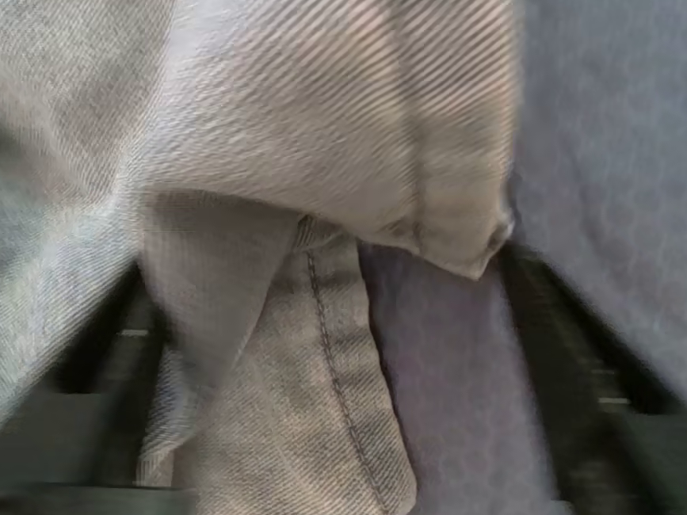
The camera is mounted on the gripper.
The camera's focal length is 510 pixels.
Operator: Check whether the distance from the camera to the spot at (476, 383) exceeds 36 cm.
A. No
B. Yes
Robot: A. No
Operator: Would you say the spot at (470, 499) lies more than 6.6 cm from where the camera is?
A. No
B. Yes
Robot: B. Yes
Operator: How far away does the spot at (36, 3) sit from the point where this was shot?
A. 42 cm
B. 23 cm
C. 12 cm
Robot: C. 12 cm
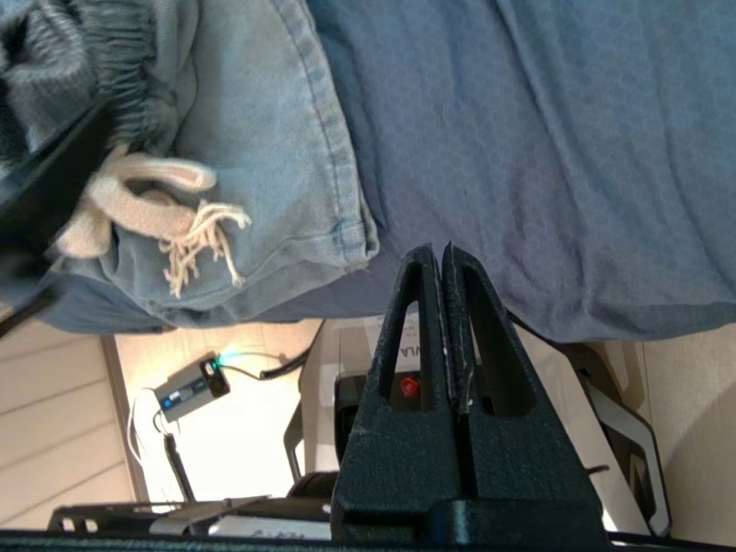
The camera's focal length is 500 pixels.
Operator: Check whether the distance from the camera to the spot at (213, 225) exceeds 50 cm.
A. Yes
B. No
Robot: B. No
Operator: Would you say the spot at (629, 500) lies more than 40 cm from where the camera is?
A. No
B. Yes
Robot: B. Yes
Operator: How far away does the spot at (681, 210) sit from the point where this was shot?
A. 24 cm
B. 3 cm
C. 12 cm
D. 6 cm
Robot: A. 24 cm
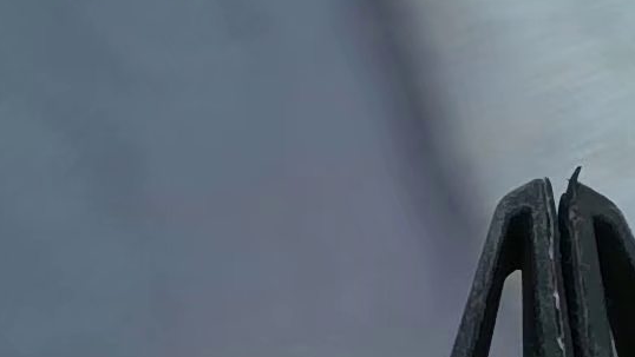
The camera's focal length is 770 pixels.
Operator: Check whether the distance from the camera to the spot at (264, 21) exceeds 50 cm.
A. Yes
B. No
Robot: B. No
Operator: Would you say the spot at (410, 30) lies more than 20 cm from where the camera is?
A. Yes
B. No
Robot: A. Yes
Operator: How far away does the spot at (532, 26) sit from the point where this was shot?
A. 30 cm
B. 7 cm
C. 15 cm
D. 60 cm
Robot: A. 30 cm
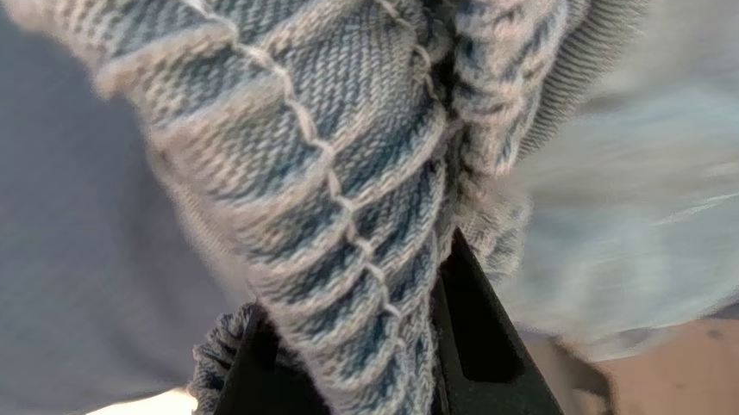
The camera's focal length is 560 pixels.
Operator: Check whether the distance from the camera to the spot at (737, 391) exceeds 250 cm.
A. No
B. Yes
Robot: A. No
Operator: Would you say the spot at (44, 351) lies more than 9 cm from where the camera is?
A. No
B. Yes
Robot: B. Yes
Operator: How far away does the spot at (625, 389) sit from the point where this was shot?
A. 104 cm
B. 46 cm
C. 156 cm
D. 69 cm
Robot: A. 104 cm
